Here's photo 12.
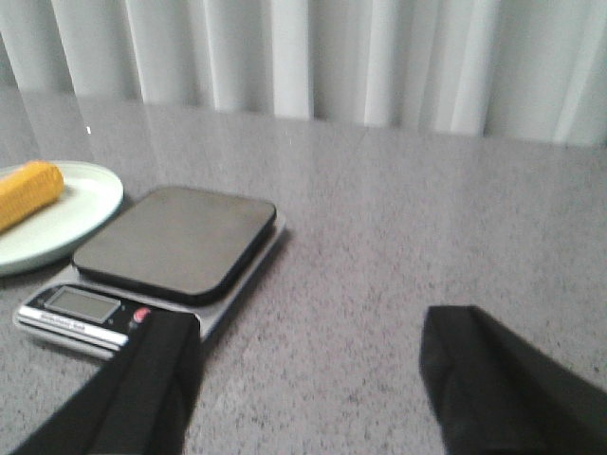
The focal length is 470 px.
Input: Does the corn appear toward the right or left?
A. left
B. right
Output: A
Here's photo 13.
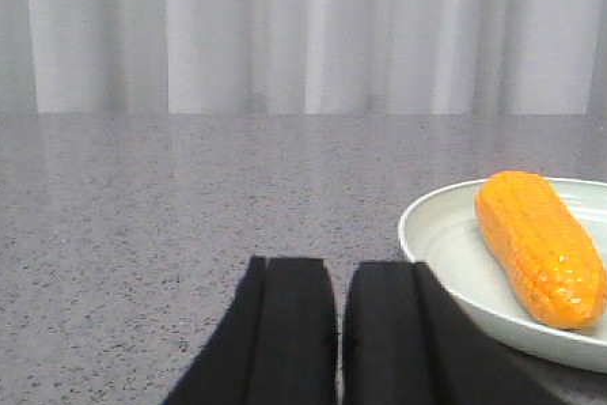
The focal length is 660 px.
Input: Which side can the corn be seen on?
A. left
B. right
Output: B
